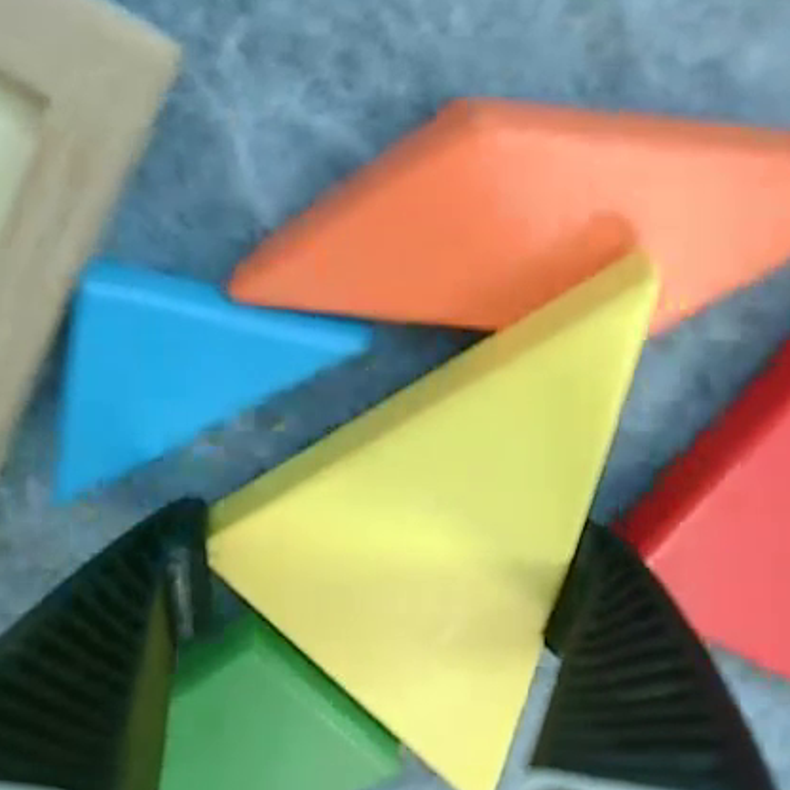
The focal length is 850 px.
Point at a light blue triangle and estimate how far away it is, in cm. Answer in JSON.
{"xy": [168, 359], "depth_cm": 10.3}
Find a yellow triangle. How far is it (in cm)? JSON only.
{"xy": [405, 549], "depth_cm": 10.6}
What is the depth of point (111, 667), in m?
0.090
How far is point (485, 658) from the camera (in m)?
0.114
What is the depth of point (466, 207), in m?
0.092
